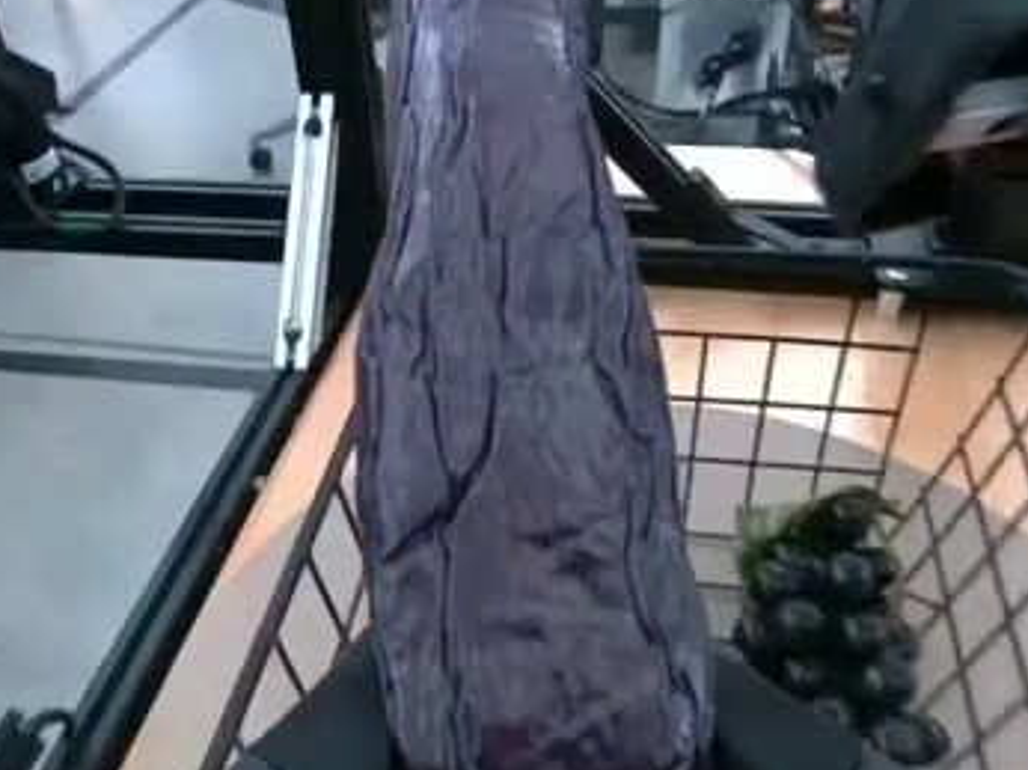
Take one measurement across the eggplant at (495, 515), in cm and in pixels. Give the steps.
Physical size: about 2.8 cm
Edge pixels: (364, 528), (675, 499)
Size in the image = sqrt((675 - 364)^2 + (528 - 499)^2) = 312 px
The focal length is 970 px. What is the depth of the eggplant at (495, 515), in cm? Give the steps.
Depth = focal length * physical size / size in the image = 970 * 2.8 / 312 = 8.7 cm
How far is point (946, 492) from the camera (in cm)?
42.9
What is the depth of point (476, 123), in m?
0.098
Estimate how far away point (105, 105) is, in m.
2.951
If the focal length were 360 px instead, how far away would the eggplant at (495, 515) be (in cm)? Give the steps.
Depth = focal length * physical size / size in the image = 360 * 2.8 / 312 = 3.2 cm
